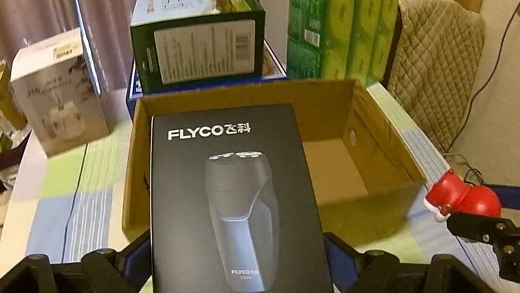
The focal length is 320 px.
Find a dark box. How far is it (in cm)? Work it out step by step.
Location: (238, 242)
Edge pixels: (151, 228), (318, 214)
Span in pixels = sqrt((318 - 151)^2 + (228 - 214)^2) = 168 px
Real span ≈ 7.5 cm
Depth = focal length * real span / span in pixels = 320 * 7.5 / 168 = 14.3 cm
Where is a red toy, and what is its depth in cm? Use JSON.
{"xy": [451, 194], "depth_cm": 20.0}
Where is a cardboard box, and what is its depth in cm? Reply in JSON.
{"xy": [196, 26], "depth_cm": 43.1}
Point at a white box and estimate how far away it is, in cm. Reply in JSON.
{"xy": [51, 83], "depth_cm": 43.4}
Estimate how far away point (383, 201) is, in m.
0.323
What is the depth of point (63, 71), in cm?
43.3
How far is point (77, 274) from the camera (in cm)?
8.4
